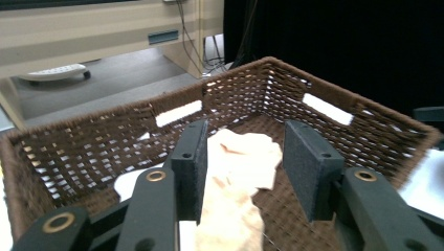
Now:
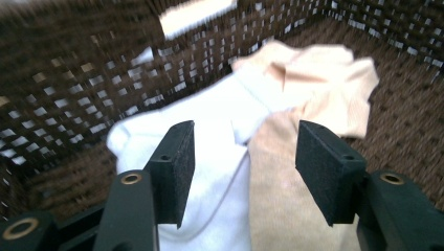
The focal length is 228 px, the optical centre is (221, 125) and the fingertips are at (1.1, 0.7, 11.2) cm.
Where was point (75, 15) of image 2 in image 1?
[115, 117]
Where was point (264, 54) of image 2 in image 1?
[218, 136]
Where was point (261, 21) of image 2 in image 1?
[215, 118]
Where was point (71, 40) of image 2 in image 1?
[109, 128]
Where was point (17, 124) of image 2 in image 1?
[65, 172]
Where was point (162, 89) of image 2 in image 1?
[151, 155]
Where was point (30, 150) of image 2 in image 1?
[65, 189]
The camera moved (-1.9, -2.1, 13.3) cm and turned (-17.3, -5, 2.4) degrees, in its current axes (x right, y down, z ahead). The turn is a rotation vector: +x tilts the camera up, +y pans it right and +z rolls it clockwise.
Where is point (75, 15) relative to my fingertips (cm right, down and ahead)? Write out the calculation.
Same point in image 1: (115, 117)
Lens distortion: small
Corrected for the turn = (115, 117) rotated by (17.3, 5, -2.4) degrees = (132, 51)
Disparity in x = 132 - 75 = 57 px
Pixels from centre = 132 - 221 = -89 px
Depth = (focal length × move right - pixels from centre × move ahead) / disparity = (228 × (-1.9) - (-89) × 13.3) / 57 = (-433.2 - (-1183.7)) / 57 = 750.5 / 57 = 13.2 cm
Right of the camera = (x - centre x) × depth / focal length = (75 - 221) × 13.2 / 228 = -8.5 cm
Down from the camera = (y - centre y) × depth / focal length = (15 - 125) × 13.2 / 228 = -6.4 cm
From the fingertips = (right, down, depth) - fingertips = (-8.5, -6.4, 13.2) - (1.1, 0.7, 11.2) = (-9.6, -7.1, 2.0) cm
Would the fingertips close on that exact spot? no
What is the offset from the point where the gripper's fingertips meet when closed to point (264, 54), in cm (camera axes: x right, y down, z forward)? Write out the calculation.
Same point in image 1: (218, 136)
Lens distortion: small
Corrected for the turn = (218, 136) rotated by (17.3, 5, -2.4) degrees = (237, 65)
Disparity in x = 237 - 264 = -27 px
Pixels from centre = 237 - 221 = 16 px
Depth = (focal length × move right - pixels from centre × move ahead) / disparity = (228 × (-1.9) - 16 × 13.3) / (-27) = (-433.2 - 212.8) / (-27) = -646 / (-27) = 23.9 cm
Right of the camera = (x - centre x) × depth / focal length = (264 - 221) × 23.9 / 228 = 4.5 cm
Down from the camera = (y - centre y) × depth / focal length = (54 - 125) × 23.9 / 228 = -7.4 cm
From the fingertips = (right, down, depth) - fingertips = (4.5, -7.4, 23.9) - (1.1, 0.7, 11.2) = (3.4, -8.1, 12.7) cm
Would the fingertips close on that exact spot? no
